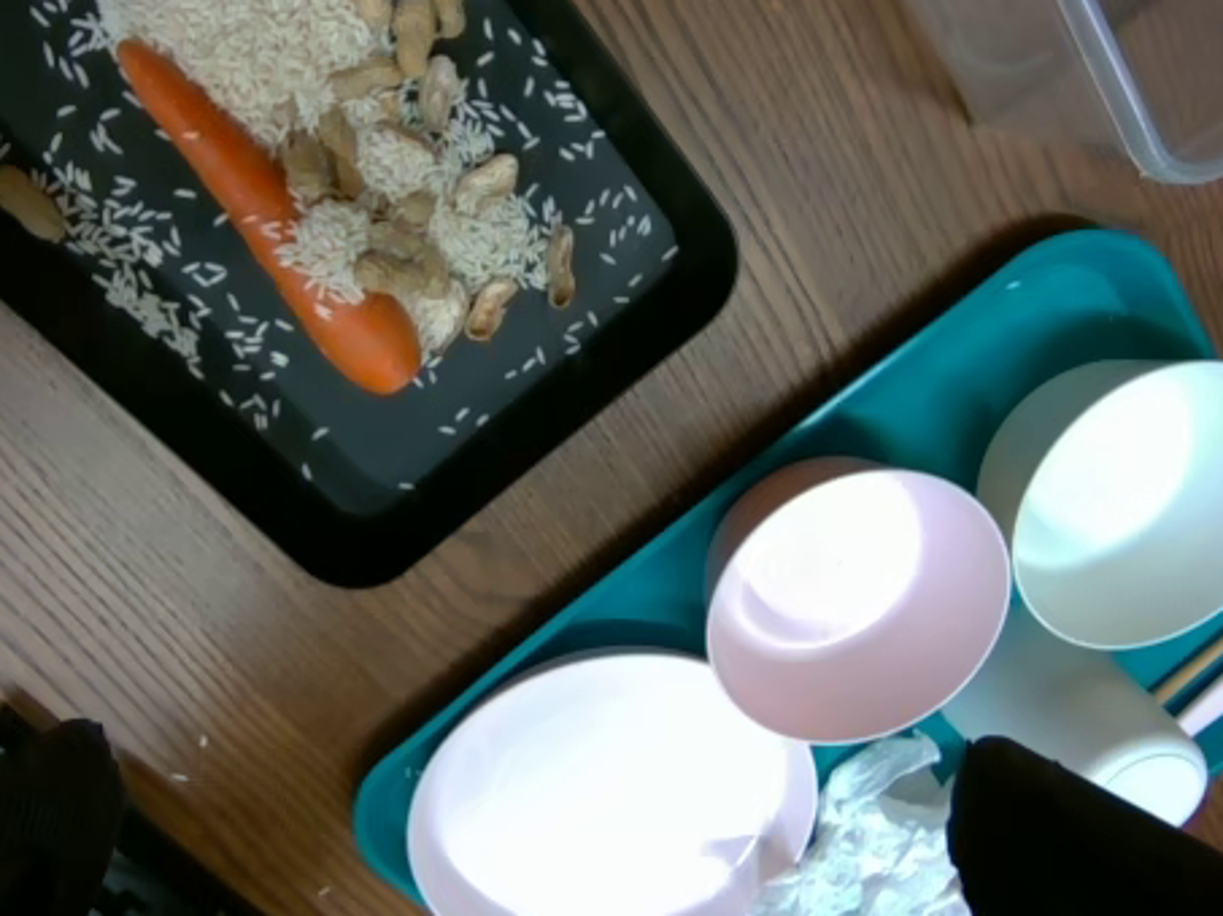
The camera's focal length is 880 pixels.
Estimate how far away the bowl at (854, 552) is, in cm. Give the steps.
Physical size ≈ 11.4 cm
Opposite edges: (711, 599), (1008, 599)
Apparent size = 1008 − 711 = 297 px
Depth = focal length × physical size / apparent size = 880 × 11.4 / 297 = 33.8 cm
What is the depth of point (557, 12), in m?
0.28
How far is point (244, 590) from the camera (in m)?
0.35
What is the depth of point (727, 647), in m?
0.36
